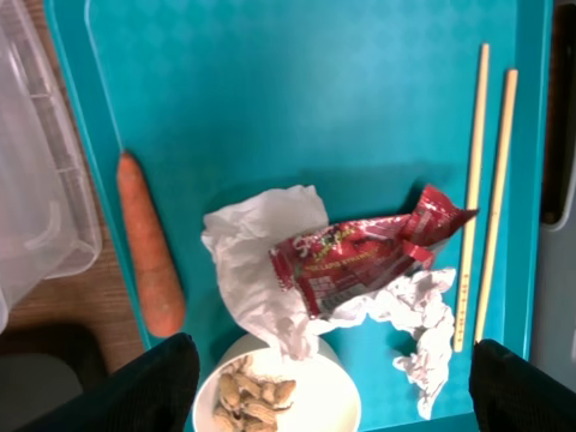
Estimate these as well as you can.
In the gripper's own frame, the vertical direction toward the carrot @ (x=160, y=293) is down.
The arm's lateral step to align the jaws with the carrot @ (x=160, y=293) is 11.8 cm left.
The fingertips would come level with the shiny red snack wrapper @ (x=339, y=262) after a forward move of 15.0 cm.
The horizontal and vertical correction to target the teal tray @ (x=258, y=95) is 5.0 cm left and 3.2 cm up.
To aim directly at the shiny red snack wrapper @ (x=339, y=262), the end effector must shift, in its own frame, down.
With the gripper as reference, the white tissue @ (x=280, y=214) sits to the left.
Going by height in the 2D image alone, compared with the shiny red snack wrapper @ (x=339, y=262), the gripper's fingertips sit lower.
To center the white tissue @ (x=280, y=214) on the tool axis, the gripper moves 3.8 cm left and 4.3 cm down.
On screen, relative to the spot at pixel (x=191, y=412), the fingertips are higher.
